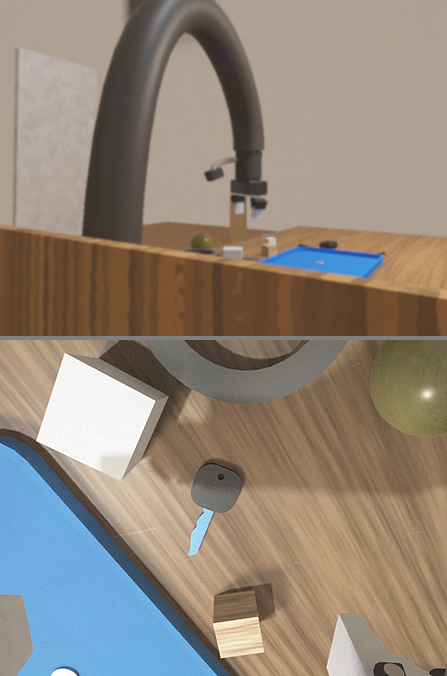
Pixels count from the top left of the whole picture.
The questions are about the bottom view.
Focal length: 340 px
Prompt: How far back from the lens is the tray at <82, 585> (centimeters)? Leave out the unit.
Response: 22.5

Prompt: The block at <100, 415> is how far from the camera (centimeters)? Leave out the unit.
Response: 14.9

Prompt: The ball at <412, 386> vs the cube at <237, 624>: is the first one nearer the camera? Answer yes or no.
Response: Yes.

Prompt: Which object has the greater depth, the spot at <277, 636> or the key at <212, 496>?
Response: spot at <277, 636>

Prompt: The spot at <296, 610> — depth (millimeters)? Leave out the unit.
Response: 237

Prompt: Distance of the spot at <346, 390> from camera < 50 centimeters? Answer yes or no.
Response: Yes.

